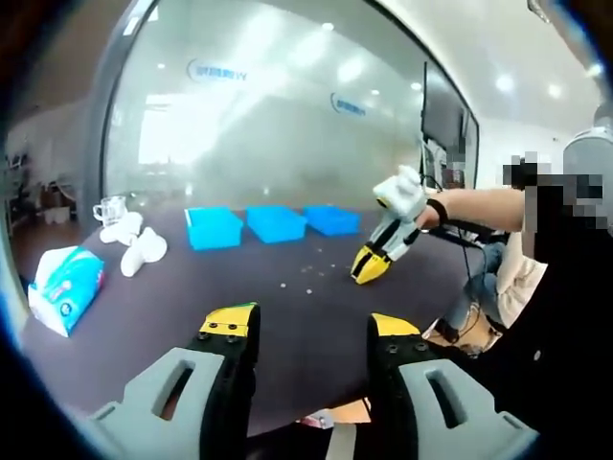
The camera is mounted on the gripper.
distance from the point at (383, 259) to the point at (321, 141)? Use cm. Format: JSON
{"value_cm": 70.5}
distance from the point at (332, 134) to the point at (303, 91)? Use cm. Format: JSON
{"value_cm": 24.8}
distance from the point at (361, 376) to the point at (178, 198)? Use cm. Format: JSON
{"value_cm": 73.8}
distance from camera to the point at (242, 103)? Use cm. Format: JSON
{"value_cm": 63.1}
